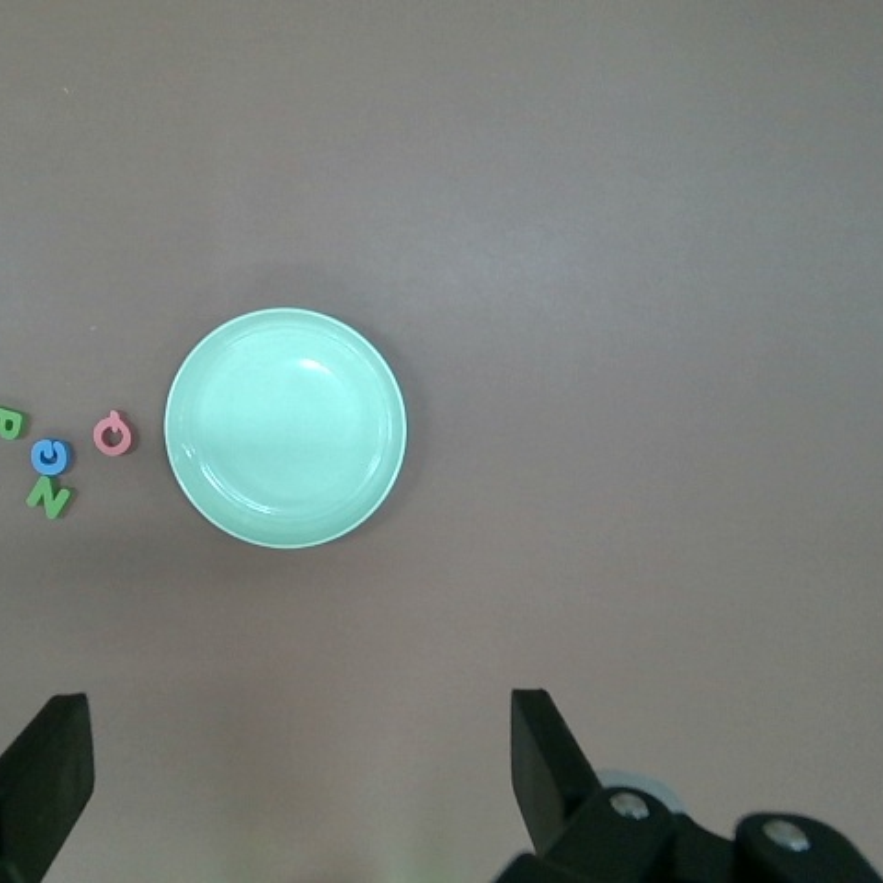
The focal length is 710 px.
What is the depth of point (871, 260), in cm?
57.6
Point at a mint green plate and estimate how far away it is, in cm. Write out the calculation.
Position in the image: (284, 414)
Endpoints: (164, 428), (405, 428)
Size in pixels = 405 - 164 = 241 px
Actual size ~ 19.8 cm
Depth = focal length * actual size / size in pixels = 710 * 19.8 / 241 = 58.3 cm
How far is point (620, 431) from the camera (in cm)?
60.1
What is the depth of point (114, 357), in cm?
60.3
